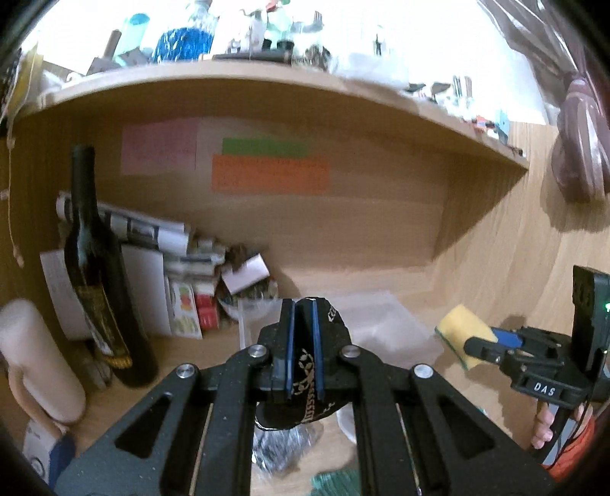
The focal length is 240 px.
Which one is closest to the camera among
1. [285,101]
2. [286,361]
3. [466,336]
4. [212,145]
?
[286,361]

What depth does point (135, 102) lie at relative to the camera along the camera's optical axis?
0.169 meters

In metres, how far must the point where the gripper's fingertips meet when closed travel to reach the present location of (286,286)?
0.345

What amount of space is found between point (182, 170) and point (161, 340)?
281 millimetres

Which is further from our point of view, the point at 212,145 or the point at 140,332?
the point at 212,145

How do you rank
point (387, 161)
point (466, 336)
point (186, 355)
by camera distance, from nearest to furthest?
point (466, 336)
point (186, 355)
point (387, 161)

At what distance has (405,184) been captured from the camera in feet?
1.491

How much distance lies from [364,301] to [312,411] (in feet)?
1.014

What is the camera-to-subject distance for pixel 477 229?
1.332 ft

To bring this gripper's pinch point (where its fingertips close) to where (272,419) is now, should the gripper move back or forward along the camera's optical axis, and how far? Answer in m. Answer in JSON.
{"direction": "back", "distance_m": 0.045}

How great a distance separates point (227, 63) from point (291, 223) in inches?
12.33

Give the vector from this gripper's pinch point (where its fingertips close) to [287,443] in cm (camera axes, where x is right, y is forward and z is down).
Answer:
(-1.6, 4.3, 16.2)

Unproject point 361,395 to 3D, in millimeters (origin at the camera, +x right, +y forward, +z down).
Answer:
(17, 58, 44)

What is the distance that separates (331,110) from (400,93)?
92mm

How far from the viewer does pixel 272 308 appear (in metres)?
0.339

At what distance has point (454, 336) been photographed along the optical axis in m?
0.176

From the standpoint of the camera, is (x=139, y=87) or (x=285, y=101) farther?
(x=285, y=101)

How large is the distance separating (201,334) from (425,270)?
546 mm

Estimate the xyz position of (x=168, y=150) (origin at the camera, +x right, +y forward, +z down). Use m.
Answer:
(-0.223, 0.316, -0.159)

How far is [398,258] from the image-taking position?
1.723ft

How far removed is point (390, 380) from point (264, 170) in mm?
367

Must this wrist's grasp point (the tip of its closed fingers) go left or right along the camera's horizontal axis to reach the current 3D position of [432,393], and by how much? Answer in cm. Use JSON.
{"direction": "right", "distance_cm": 4.0}

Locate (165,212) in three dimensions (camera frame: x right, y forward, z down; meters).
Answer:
(-0.241, 0.354, -0.059)

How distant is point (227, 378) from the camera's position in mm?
63

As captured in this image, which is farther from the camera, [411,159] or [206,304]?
[411,159]

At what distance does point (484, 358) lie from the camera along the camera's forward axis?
14.3 centimetres

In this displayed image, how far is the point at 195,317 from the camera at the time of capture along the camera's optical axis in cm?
31.7
